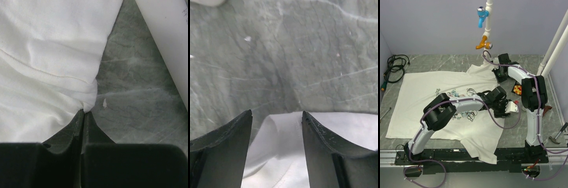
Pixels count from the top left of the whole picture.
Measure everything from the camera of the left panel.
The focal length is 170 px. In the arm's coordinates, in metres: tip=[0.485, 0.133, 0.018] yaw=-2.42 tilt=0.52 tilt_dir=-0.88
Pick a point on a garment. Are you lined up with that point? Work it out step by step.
Garment: pixel (0, 59)
Spot straight below the gripper: (84, 112)
Offset right in the image ≈ -0.066 m
Offset up in the image ≈ 0.048 m
Image right, in the arm's axes = (cos(yaw), sin(yaw)) = (cos(-2.42), sin(-2.42)) = (-0.751, -0.661)
Image up, in the arm's axes = (-sin(yaw), cos(yaw)) = (0.661, -0.751)
Move = offset right · image right + offset up · image up = -0.066 · (-0.751, -0.661) + 0.048 · (0.661, -0.751) = (0.081, 0.008) m
Goal = tip + move = (0.485, 0.133) + (0.081, 0.008) = (0.566, 0.141) m
Length of the move = √(0.081² + 0.008²) = 0.081 m
Lined up (within 0.02 m)? 0.081 ≥ 0.02, so no
